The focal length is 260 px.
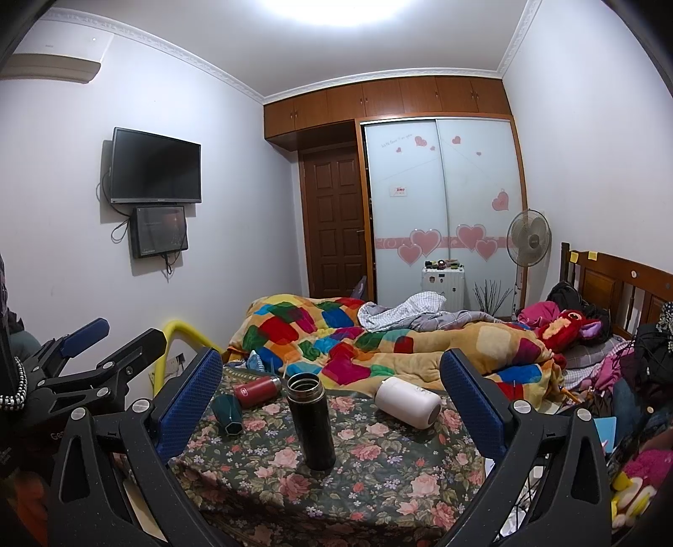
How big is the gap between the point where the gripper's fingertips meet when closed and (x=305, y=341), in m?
1.01

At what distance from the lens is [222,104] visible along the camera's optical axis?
5.838 feet

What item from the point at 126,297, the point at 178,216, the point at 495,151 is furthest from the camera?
the point at 495,151

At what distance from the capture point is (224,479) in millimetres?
364

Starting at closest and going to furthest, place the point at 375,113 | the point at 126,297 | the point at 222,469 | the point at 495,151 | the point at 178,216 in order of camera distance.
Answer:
the point at 222,469
the point at 126,297
the point at 178,216
the point at 495,151
the point at 375,113

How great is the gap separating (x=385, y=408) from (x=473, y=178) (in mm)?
2198

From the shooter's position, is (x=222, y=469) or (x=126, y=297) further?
(x=126, y=297)

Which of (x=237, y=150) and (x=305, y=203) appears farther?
(x=305, y=203)

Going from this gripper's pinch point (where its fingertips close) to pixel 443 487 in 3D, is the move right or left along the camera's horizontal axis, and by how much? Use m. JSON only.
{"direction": "right", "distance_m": 0.198}

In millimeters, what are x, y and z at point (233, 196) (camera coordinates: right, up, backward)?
(-813, 709, -2068)

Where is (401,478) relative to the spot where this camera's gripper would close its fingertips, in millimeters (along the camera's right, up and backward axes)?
(130, -320, -221)

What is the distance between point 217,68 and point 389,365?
251.8 cm

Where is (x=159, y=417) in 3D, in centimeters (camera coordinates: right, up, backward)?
(-7.1, -5.8, -8.1)

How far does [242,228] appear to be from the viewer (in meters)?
2.20

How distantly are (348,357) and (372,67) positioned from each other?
8.176 ft

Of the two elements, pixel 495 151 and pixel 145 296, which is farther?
pixel 495 151

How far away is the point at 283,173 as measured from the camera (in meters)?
2.93

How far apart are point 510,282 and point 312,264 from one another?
229.1 cm

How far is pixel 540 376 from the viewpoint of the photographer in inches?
23.01

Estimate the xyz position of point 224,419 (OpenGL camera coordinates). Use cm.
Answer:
(-23.2, -31.5, -48.9)

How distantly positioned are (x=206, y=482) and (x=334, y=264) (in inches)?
113.08

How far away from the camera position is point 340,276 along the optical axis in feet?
10.37

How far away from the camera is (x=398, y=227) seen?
2288 millimetres

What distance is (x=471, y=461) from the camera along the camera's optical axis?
15.26 inches

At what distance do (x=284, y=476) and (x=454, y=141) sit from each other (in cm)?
255.2

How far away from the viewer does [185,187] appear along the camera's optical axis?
1.46 meters

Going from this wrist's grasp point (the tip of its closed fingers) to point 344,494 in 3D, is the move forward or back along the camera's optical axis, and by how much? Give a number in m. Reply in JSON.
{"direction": "forward", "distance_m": 0.204}
